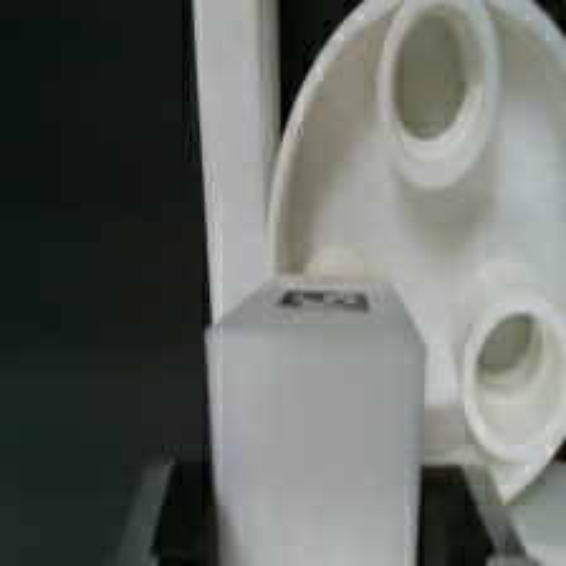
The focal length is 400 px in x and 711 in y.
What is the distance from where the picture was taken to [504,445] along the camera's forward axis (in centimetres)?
13.4

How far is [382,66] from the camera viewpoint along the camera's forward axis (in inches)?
4.60

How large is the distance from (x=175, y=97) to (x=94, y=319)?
0.241ft

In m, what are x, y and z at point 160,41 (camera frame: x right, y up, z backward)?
(-0.050, 0.052, -0.157)

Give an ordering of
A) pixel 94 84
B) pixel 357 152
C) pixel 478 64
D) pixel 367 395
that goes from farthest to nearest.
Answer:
1. pixel 94 84
2. pixel 357 152
3. pixel 478 64
4. pixel 367 395

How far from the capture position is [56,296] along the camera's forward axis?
18.9 cm

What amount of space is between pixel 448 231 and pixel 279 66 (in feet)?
0.23

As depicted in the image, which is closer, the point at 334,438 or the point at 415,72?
the point at 334,438

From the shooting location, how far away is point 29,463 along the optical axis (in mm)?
211

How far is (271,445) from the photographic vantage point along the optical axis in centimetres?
7.1

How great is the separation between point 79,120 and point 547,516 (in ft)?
0.66

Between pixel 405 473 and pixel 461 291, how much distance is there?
0.284 ft

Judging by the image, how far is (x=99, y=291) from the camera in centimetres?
18.4

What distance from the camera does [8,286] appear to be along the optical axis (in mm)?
193

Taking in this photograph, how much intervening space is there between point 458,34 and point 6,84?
183 millimetres

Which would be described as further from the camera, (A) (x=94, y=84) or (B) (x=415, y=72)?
(A) (x=94, y=84)

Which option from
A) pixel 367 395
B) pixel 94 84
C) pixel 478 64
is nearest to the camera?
pixel 367 395

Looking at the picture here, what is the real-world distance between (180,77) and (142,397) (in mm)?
87

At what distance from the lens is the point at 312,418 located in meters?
0.07

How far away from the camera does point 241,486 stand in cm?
7.2

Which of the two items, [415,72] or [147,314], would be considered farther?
[147,314]

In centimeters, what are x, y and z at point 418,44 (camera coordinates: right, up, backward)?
(4.4, 4.4, -13.3)

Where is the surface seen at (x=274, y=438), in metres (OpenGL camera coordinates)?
(-0.002, -0.016, -0.071)
